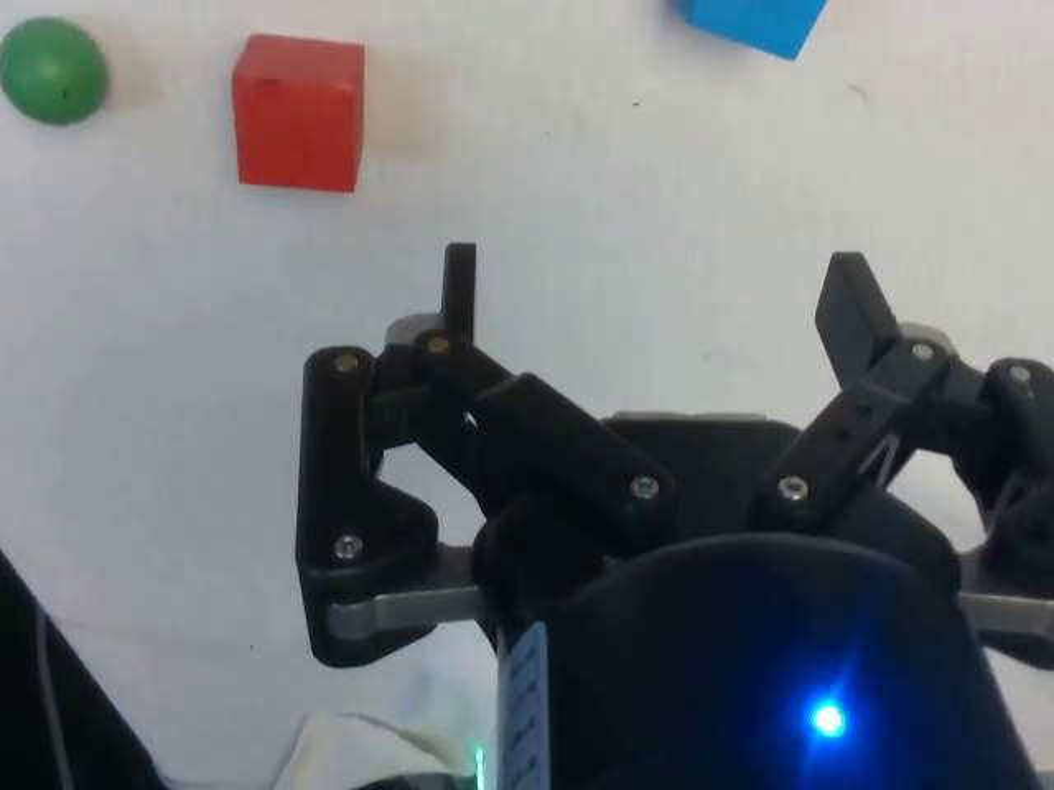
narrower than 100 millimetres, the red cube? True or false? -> True
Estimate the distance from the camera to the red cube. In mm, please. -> Somewhere near 415 millimetres.
